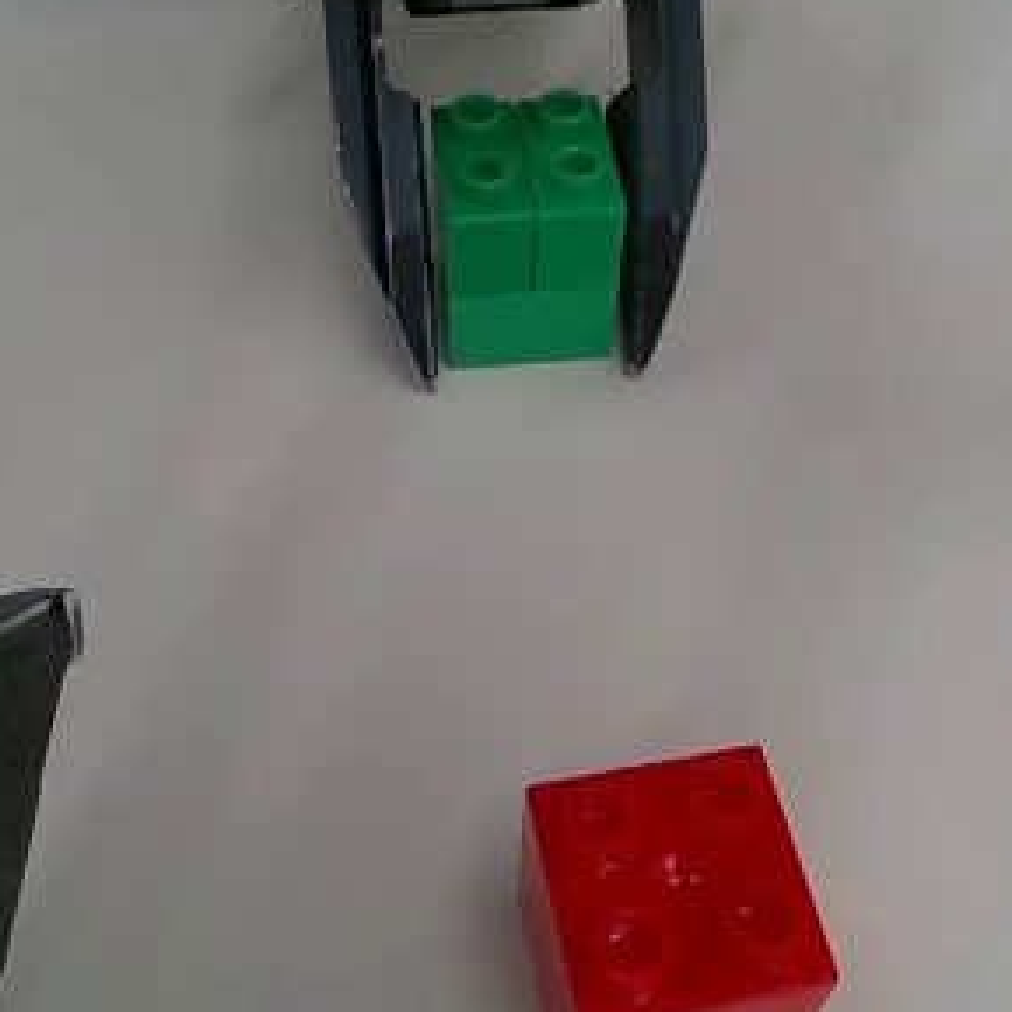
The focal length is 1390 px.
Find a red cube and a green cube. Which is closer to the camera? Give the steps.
Red cube: at (684, 968), depth: about 15.7 cm
Green cube: at (488, 218), depth: about 22.9 cm
Compare the depths: 15.7 < 22.9
Answer: red cube
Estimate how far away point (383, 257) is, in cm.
24.5
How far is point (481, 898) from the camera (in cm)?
19.9
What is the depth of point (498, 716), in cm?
21.6
